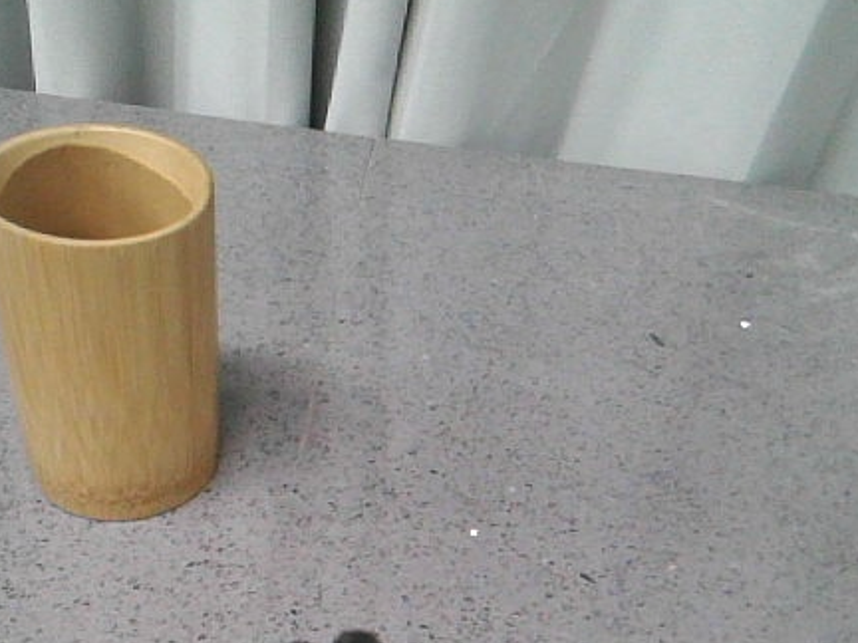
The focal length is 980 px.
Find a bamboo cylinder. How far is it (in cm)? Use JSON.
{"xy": [96, 211], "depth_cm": 37.3}
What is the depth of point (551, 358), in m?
0.488
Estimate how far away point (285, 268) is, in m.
0.528
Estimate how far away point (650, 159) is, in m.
0.659
